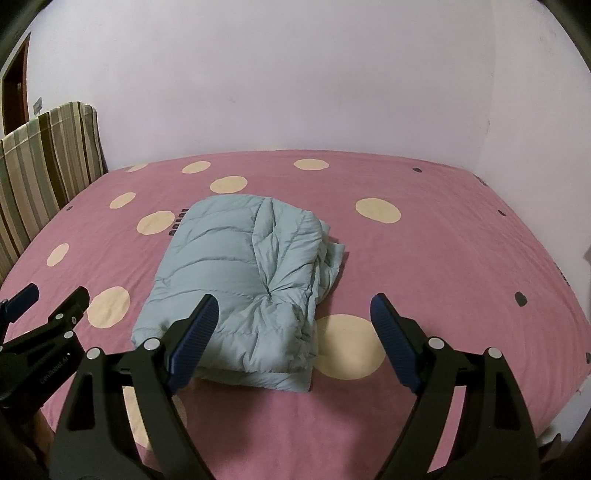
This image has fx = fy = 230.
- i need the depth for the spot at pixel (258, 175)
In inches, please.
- About 25.0 inches.
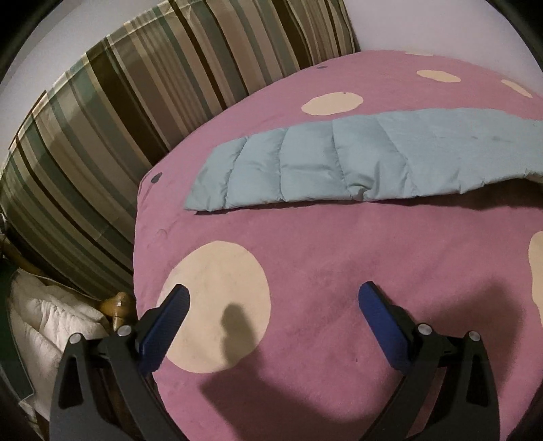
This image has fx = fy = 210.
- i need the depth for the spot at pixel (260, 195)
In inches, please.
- About 6.8 inches.
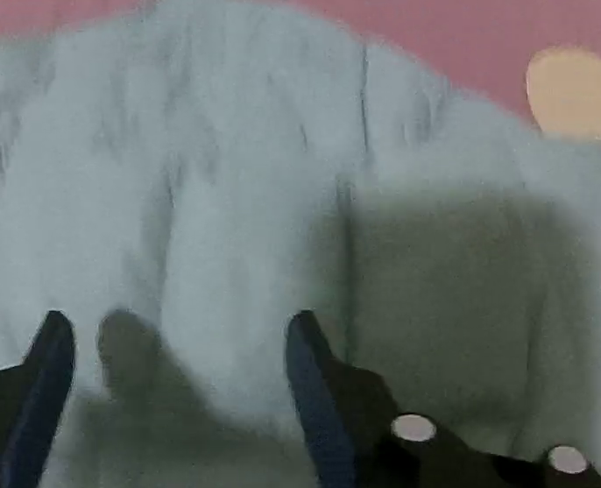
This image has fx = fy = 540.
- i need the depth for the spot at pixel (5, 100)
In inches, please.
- About 7.3 inches.
